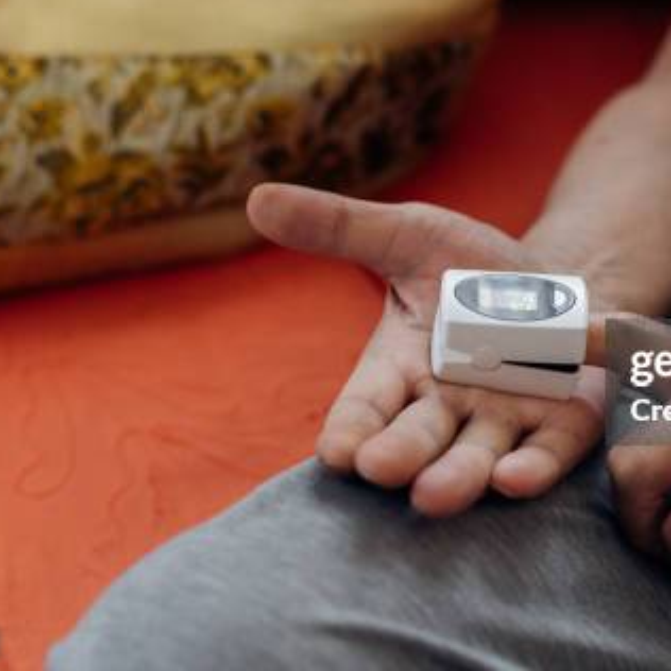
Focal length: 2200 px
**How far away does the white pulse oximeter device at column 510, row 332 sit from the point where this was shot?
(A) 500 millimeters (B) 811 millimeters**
B

